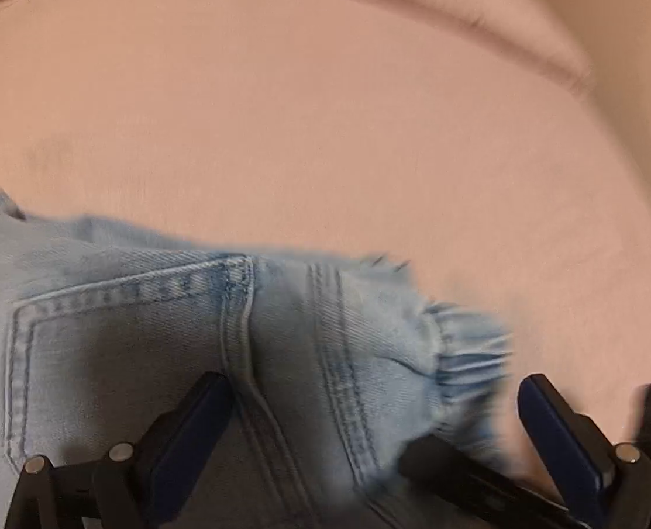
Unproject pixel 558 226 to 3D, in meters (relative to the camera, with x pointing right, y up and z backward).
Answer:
(0.185, 0.033, -0.243)

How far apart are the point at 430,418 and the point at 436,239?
9.8 cm

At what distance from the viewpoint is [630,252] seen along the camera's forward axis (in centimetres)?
28.0

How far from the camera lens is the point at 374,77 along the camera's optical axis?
24.3cm

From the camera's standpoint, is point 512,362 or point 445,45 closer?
point 512,362

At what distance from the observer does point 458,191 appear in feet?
0.708

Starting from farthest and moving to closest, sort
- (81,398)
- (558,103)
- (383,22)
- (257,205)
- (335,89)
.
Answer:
(558,103), (383,22), (335,89), (257,205), (81,398)

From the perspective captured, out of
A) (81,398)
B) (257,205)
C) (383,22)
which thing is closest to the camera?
(81,398)

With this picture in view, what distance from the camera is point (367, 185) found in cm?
19.2

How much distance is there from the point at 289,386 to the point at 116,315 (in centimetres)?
6.7

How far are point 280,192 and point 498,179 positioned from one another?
0.166m

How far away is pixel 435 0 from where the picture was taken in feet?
1.125

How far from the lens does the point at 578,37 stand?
2.066ft

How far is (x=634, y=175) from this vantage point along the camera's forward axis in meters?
0.396

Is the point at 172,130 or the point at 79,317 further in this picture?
the point at 172,130

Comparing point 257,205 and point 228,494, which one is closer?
point 228,494

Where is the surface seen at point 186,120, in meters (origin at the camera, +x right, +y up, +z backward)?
(-0.077, 0.077, -0.173)

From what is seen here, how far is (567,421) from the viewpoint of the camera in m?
0.071

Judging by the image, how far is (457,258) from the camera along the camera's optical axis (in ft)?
0.626

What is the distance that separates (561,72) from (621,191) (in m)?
0.271

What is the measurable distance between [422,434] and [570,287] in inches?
6.73

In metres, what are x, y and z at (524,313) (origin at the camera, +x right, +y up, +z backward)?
(0.119, -0.029, -0.191)

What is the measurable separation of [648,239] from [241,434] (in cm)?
49.1
